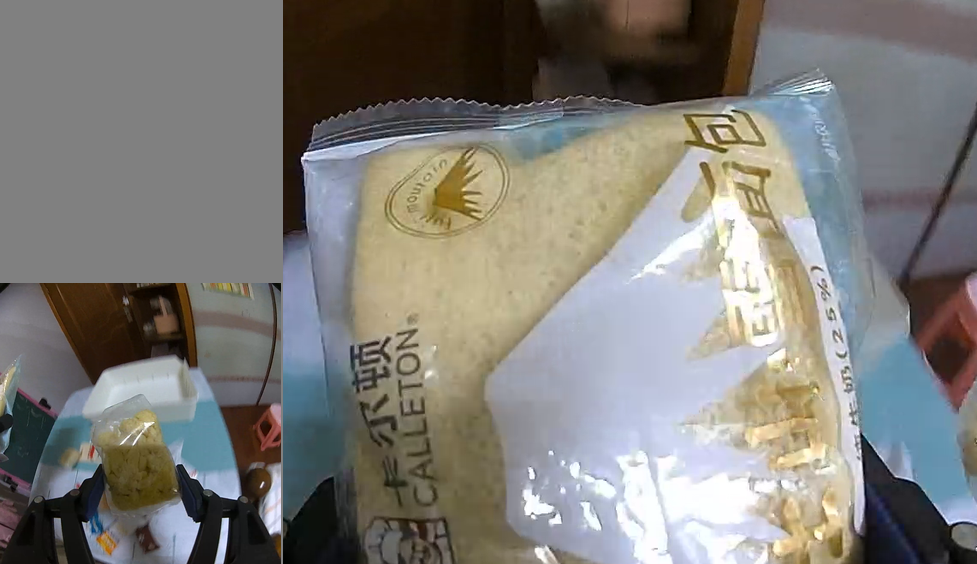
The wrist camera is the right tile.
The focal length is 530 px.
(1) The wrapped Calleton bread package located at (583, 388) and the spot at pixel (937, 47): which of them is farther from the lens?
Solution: spot at pixel (937, 47)
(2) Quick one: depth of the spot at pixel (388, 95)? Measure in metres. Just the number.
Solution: 1.413
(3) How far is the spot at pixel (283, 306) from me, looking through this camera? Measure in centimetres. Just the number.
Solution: 46.8
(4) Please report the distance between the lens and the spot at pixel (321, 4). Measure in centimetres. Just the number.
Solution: 115.4
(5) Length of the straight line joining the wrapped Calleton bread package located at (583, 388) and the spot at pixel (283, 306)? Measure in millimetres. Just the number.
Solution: 531
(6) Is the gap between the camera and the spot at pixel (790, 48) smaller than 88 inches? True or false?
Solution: True.
